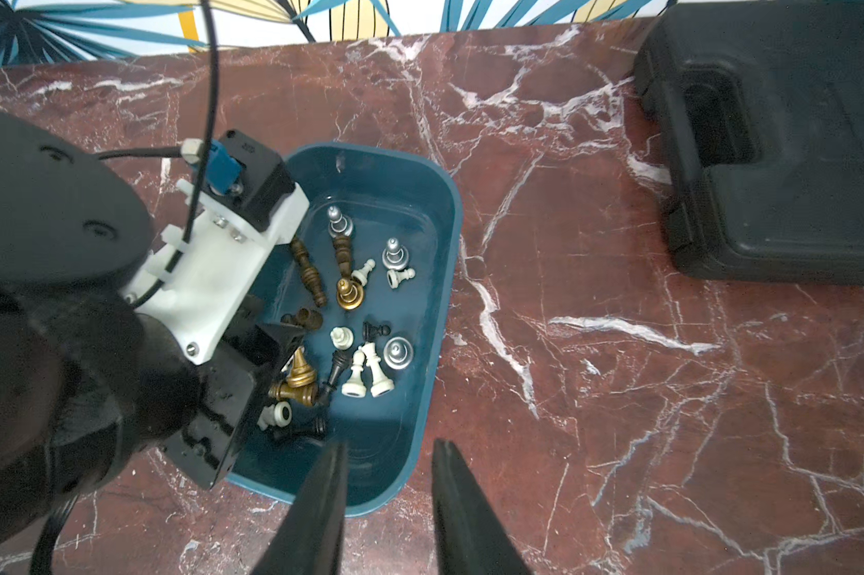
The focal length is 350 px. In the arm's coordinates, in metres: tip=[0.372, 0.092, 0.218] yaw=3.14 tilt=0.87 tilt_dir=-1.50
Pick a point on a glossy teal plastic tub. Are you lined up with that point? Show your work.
Glossy teal plastic tub: pixel (394, 191)
Spot straight below the gripper: (407, 434)
Offset right in the picture: about -0.010 m
Offset up in the picture: about 0.201 m
Picture right, in the arm's axes = (cos(yaw), sin(yaw)) = (cos(3.14), sin(3.14)) = (-1.000, 0.002)
Picture up, in the arm's axes = (-sin(yaw), cos(yaw)) = (-0.002, -1.000)
Move = offset right * picture right + offset up * picture up = -0.010 * (-1.000, 0.002) + 0.201 * (-0.002, -1.000) = (0.010, -0.201) m
Goal = tip + move = (0.372, 0.092) + (0.010, -0.201) = (0.382, -0.109) m
Length of the move = sqrt(0.010^2 + (-0.201)^2) = 0.201 m
Lined up (within 0.02 m)? 0.201 >= 0.02, so no
